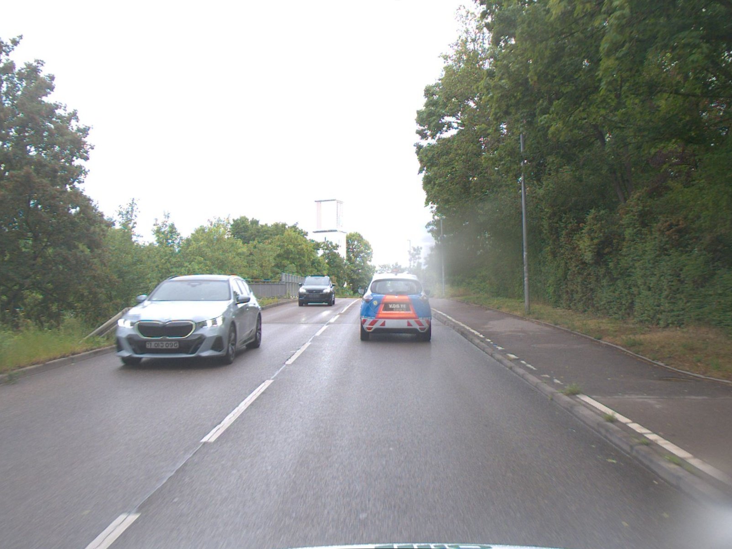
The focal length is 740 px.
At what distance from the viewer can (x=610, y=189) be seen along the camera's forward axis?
24.8m

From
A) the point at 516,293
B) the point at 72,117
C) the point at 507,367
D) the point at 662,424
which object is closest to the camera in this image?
the point at 662,424

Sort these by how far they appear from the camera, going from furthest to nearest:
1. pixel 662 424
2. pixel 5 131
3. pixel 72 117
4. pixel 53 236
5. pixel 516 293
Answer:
pixel 516 293 → pixel 72 117 → pixel 53 236 → pixel 5 131 → pixel 662 424

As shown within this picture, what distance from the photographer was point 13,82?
701 inches

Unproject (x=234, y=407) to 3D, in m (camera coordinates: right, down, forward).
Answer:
(-1.47, 1.43, 8.35)

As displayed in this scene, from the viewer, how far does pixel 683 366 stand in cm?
1137

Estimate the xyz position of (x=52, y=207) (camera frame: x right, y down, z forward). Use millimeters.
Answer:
(-6524, -1346, 15670)

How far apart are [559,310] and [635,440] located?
58.5 feet

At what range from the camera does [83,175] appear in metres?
17.5

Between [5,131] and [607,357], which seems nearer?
[607,357]

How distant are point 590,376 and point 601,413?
9.67 ft

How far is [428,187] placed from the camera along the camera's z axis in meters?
38.6

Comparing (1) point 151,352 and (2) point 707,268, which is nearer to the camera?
(1) point 151,352

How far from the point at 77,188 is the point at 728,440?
13968 millimetres

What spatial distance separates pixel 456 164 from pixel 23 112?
21.0m

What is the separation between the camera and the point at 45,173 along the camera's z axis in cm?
1544

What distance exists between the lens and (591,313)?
22.1 metres

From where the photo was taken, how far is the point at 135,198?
934 inches

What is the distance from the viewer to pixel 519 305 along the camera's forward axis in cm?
2846

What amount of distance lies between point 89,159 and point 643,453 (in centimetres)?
1549

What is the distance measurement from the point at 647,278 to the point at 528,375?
786 cm

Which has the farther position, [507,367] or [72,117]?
[72,117]

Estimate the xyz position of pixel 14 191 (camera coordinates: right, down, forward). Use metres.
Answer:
(-7.08, -1.59, 15.15)
